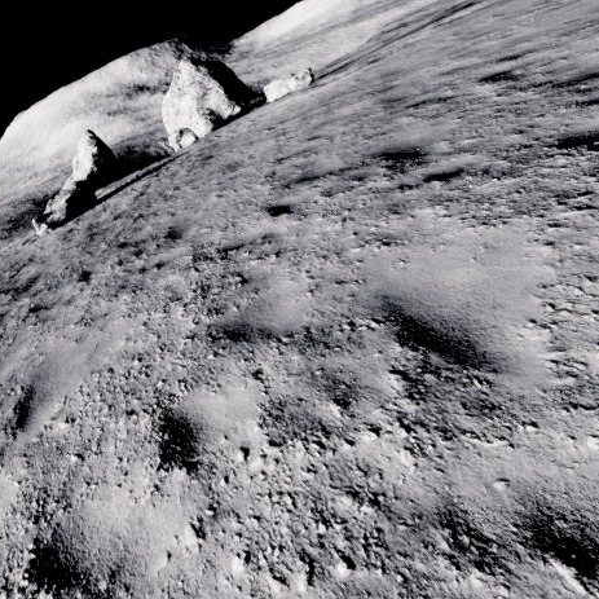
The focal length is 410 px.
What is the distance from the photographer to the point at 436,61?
11.2m

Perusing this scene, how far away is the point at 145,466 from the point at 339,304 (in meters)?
1.99

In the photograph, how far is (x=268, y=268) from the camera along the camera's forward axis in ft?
15.5

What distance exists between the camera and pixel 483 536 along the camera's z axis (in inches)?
73.4

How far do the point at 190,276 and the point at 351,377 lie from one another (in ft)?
10.7

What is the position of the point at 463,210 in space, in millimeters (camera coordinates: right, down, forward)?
(1564, -867, 4212)

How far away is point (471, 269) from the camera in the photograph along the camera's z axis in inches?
133

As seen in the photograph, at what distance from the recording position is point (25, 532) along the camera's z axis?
2739 millimetres

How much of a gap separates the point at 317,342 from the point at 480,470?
4.88 ft

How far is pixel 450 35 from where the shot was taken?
44.9 feet

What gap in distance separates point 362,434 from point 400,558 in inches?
27.2

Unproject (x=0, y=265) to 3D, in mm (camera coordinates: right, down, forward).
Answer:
(-11103, -1255, 14244)

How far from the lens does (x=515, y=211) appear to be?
386 centimetres

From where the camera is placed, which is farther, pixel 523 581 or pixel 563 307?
pixel 563 307

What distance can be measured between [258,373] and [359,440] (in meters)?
1.07

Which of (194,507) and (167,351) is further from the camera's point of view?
(167,351)

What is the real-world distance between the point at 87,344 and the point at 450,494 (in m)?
4.39

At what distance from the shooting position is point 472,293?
314 cm

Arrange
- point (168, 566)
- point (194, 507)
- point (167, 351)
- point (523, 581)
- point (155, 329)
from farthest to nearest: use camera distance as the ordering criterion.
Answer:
point (155, 329) > point (167, 351) > point (194, 507) > point (168, 566) > point (523, 581)

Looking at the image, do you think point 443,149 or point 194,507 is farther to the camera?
point 443,149

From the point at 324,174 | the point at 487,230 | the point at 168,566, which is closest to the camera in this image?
the point at 168,566

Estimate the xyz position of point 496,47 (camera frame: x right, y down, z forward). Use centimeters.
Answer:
(425, -554, 961)

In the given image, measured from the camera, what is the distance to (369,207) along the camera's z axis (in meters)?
5.10
